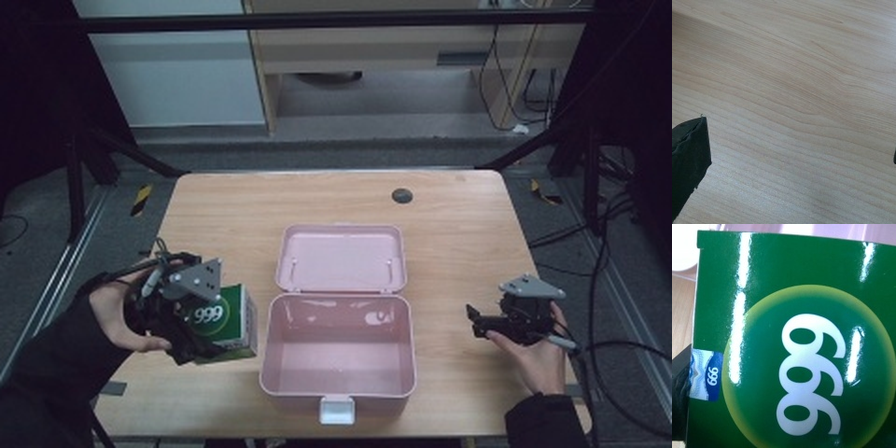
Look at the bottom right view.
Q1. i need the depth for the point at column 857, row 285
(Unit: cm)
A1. 7 cm

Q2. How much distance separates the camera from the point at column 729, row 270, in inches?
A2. 3 in

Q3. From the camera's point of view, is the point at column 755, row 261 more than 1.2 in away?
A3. yes

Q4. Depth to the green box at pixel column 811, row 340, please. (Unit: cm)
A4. 7 cm

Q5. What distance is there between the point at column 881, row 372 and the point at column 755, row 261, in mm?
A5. 58 mm

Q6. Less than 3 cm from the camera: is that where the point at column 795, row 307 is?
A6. no

